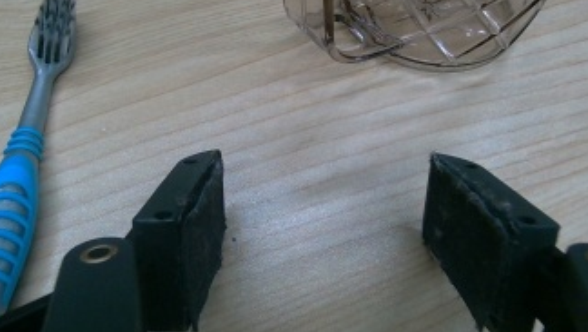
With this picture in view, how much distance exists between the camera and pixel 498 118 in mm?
131

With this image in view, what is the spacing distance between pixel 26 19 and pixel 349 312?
6.12 inches

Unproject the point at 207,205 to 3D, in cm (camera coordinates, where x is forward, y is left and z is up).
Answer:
(7.9, 1.7, -0.8)

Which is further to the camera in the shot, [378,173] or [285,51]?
[285,51]

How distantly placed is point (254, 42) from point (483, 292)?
111 mm

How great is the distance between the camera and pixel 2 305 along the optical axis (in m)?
0.09

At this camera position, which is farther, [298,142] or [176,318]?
[298,142]

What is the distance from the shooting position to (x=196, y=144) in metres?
0.12

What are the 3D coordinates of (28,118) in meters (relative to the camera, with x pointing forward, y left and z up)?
(0.118, 0.081, 0.014)

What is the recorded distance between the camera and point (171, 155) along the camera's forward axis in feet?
0.39

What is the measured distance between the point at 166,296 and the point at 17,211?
0.192ft

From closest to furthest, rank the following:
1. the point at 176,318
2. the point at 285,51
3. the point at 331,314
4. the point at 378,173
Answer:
the point at 176,318
the point at 331,314
the point at 378,173
the point at 285,51

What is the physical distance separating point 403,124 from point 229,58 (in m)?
0.06

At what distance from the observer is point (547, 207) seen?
0.377ft

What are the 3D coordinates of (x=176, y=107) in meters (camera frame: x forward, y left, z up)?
(0.128, 0.038, 0.019)

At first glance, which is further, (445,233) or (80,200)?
(80,200)

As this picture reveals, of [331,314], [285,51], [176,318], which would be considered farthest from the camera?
[285,51]

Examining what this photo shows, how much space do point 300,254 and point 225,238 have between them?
0.02 m

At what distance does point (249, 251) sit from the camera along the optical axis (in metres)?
0.10

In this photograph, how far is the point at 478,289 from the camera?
74 millimetres

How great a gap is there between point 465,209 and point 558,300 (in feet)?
0.07

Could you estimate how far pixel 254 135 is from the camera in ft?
0.41

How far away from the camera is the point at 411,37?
0.13 m
